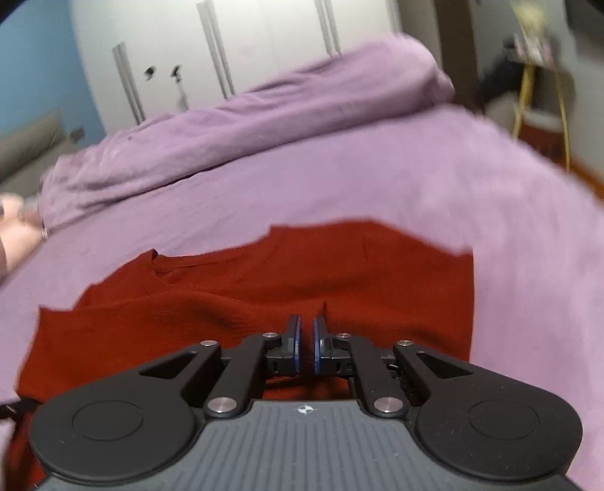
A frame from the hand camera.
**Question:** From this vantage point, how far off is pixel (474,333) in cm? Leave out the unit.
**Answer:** 16.7

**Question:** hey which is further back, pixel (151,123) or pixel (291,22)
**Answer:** pixel (291,22)

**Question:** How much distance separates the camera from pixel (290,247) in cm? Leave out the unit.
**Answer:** 27.9

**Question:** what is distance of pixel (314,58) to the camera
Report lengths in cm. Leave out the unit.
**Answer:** 158.2

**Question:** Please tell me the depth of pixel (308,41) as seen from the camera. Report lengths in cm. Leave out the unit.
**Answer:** 149.9

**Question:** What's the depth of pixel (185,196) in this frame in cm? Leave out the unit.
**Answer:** 50.3

